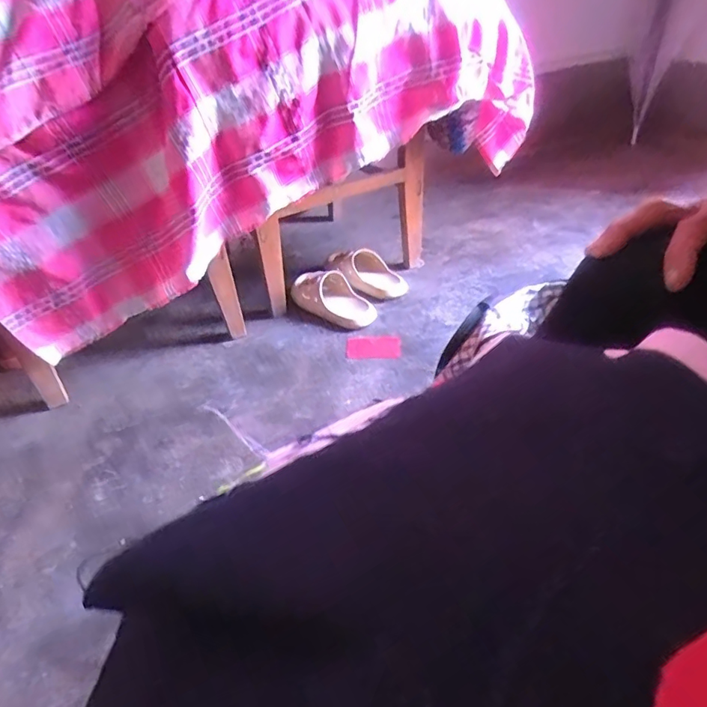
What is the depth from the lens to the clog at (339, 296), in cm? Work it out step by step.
Edges: (296, 278), (376, 318)
True size parallel to the image plane ≈ 19.2 cm
Size in pixels = √((376 − 296)² + (318 − 278)²) = 89 px
Focal length ≈ 520 px
Distance from the camera = focal length × true size / size in pixels = 520 × 19.2 / 89 = 112.2 cm
